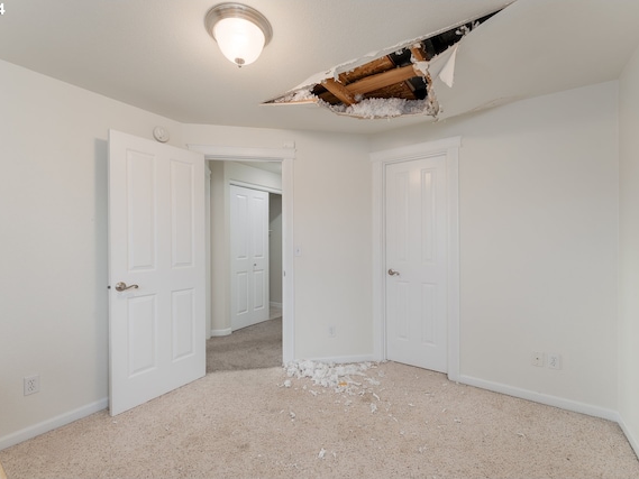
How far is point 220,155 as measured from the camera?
2.93 meters

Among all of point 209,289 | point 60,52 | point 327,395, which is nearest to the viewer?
point 60,52

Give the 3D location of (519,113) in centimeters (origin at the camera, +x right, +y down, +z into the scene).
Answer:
(148, -93, 245)

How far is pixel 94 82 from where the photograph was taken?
2.09 m

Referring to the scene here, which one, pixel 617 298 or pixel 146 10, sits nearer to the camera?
pixel 146 10

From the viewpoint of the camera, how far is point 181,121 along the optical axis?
111 inches

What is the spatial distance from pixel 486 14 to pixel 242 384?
9.38ft

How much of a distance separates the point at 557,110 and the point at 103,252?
11.0ft

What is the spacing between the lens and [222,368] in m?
3.00

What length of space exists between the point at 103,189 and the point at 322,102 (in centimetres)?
171

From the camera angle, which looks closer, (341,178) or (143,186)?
(143,186)

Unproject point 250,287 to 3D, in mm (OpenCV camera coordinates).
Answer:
(-963, 678, 4580)

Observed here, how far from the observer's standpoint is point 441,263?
291 centimetres

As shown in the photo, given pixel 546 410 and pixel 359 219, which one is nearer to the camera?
pixel 546 410

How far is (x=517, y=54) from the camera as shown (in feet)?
5.87

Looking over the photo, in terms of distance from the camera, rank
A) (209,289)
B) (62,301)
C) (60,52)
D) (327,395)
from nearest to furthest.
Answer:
(60,52) → (62,301) → (327,395) → (209,289)

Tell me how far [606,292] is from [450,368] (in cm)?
121

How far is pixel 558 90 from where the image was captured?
2.26 meters

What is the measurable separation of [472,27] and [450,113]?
3.36ft

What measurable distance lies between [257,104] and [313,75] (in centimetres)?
61

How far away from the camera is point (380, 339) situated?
3.20 m

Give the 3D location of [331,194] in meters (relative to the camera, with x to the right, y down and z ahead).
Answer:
(0.12, -0.43, 3.15)

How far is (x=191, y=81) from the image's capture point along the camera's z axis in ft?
6.84
